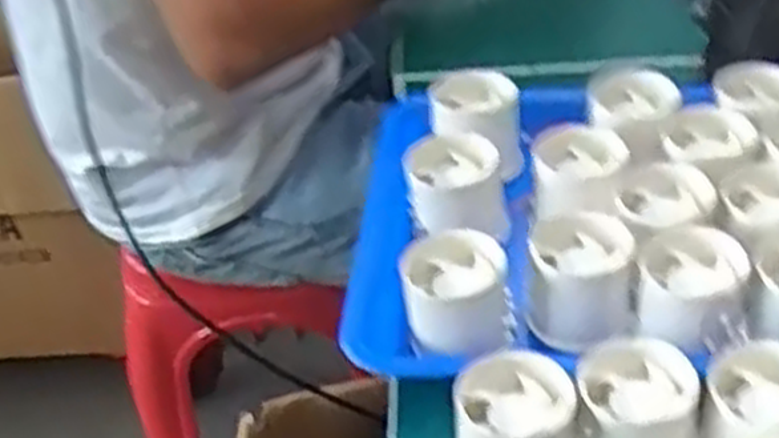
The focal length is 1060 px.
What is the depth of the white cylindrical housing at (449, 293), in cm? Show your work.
Edges: (457, 228), (457, 355)
Real size ~ 6.6 cm
Size in the image = 355 - 228 = 127 px
Depth = focal length * real size / size in the image = 1060 * 6.6 / 127 = 55.1 cm
